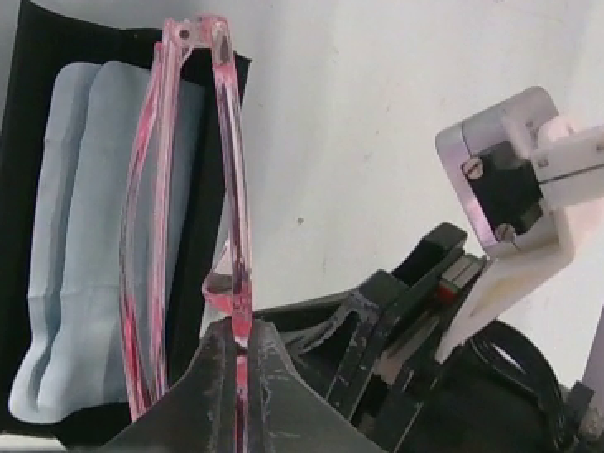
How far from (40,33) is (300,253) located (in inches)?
6.83

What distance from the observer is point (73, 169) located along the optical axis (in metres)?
0.23

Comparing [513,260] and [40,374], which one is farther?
[40,374]

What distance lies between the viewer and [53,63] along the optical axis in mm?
217

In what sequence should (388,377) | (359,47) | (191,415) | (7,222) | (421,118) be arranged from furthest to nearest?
(421,118) > (359,47) > (7,222) > (388,377) > (191,415)

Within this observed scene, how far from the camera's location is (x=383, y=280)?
0.21m

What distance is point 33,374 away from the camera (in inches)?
9.44

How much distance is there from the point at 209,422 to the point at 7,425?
0.18 metres

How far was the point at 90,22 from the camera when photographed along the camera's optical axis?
22.4 centimetres

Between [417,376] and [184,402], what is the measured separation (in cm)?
11.4

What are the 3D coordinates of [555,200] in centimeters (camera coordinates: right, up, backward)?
(6.4, 0.6, -17.0)

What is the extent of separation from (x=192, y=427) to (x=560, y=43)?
48.7 centimetres

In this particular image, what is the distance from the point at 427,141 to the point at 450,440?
22.9 cm

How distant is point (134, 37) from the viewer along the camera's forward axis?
238mm

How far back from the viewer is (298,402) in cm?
9.5

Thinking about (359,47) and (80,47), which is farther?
(359,47)

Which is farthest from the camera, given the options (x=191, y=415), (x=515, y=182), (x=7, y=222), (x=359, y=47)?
(x=359, y=47)

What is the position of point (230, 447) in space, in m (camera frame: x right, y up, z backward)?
(-0.009, -0.027, -0.078)

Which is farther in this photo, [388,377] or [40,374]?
[40,374]

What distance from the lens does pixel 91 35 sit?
8.87 inches

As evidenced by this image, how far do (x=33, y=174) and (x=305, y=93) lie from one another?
14.0 cm

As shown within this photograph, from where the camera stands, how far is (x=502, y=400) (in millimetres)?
211

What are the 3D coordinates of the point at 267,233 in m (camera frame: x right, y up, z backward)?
(-0.018, -0.004, -0.318)
